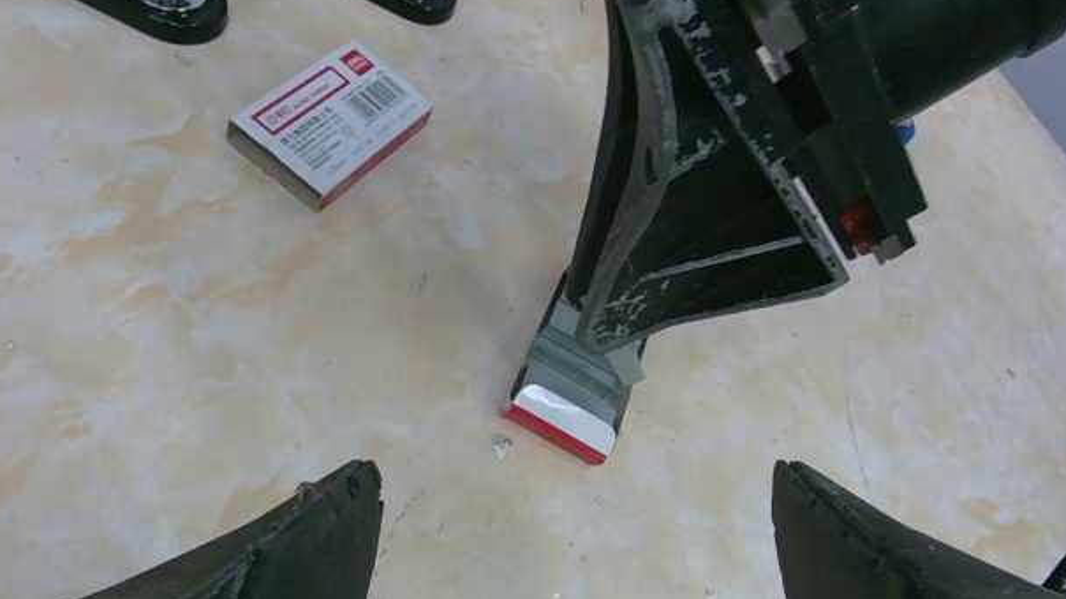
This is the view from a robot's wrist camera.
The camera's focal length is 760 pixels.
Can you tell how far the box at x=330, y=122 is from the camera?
Roughly 267 mm.
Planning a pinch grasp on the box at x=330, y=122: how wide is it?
Just about 42 mm.
